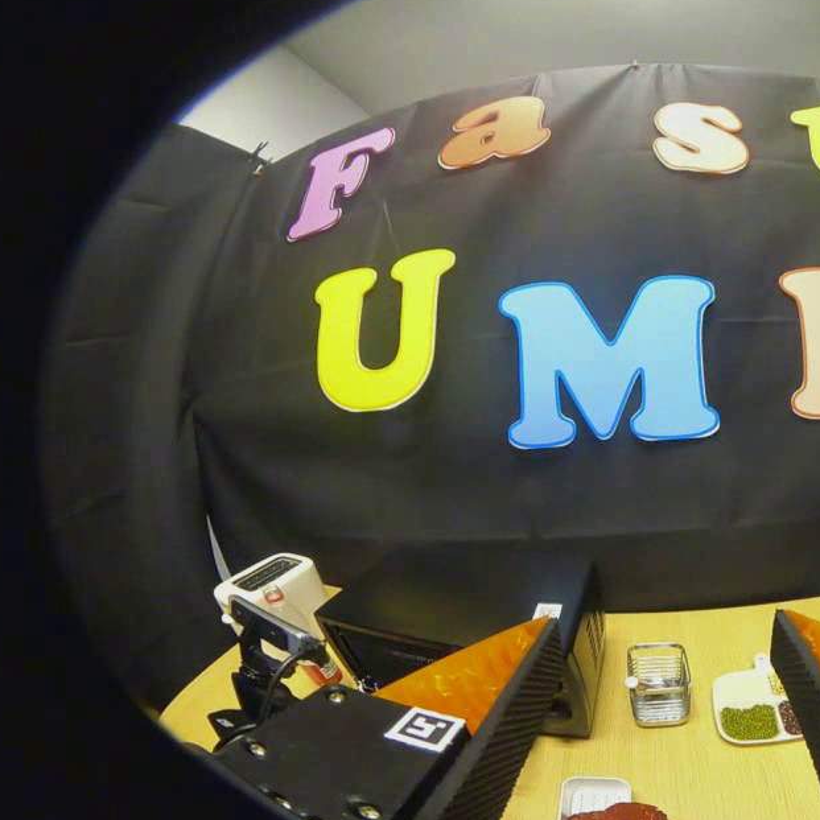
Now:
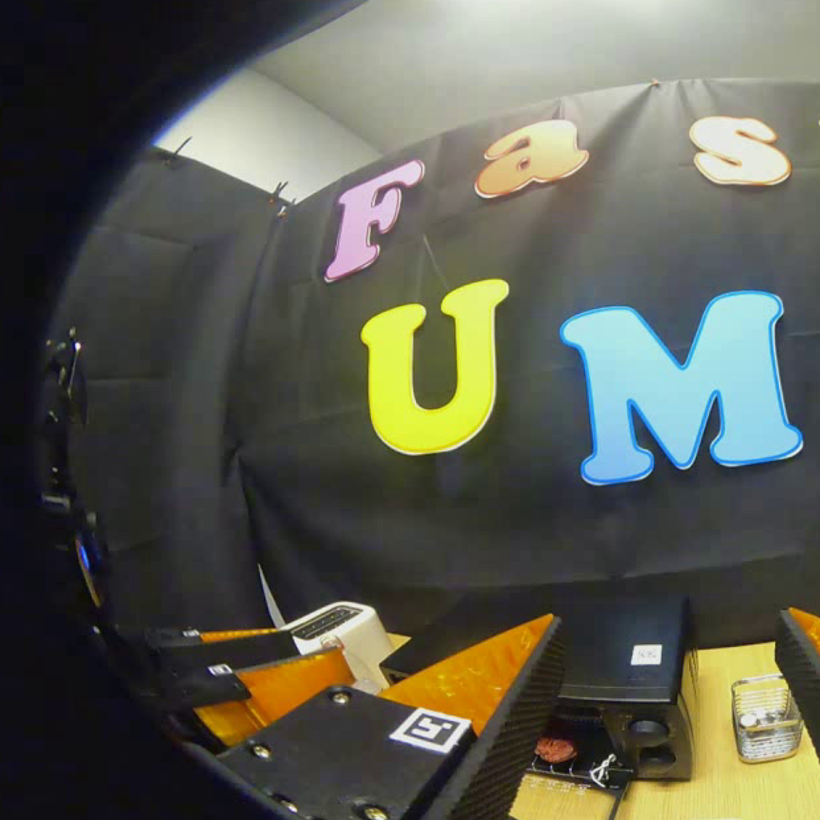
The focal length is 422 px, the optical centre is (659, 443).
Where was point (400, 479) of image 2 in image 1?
[341, 435]
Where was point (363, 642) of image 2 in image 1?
[301, 592]
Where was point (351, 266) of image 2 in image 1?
[313, 227]
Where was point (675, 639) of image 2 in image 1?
[579, 600]
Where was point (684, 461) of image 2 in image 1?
[604, 432]
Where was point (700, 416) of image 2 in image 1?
[623, 391]
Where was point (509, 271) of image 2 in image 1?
[458, 241]
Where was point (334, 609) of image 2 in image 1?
[276, 560]
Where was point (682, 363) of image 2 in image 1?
[610, 340]
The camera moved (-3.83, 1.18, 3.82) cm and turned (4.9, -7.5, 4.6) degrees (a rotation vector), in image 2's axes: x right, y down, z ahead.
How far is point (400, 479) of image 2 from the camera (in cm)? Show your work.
Match in image 1: (341, 435)
Lens distortion: too large to triangulate
Estimated depth ~ 62.5 cm
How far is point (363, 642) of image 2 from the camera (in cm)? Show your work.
Match in image 1: (301, 592)
Lens distortion: too large to triangulate
Estimated depth ~ 46.1 cm
